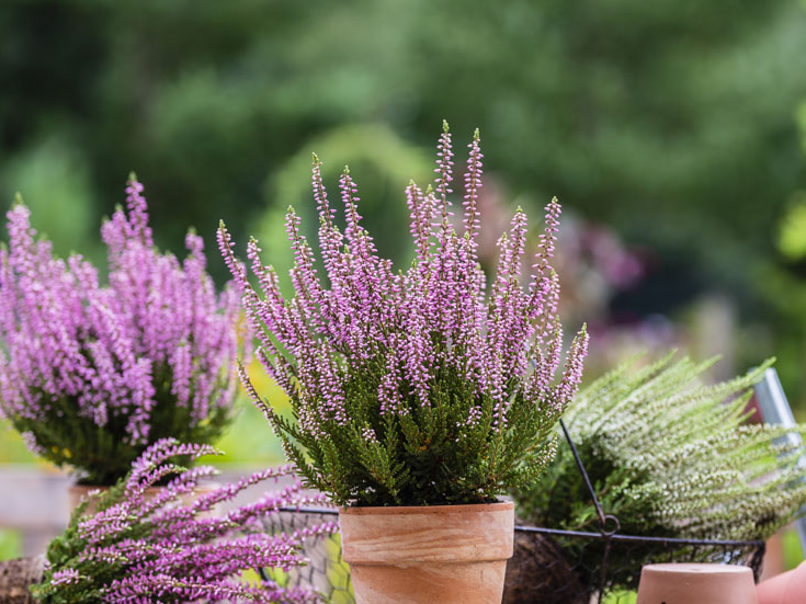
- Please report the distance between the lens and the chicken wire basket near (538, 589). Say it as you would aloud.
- One hundred twenty-four centimetres
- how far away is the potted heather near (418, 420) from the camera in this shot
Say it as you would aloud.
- One hundred seven centimetres
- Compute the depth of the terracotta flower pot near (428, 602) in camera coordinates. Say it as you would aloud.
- One hundred eight centimetres
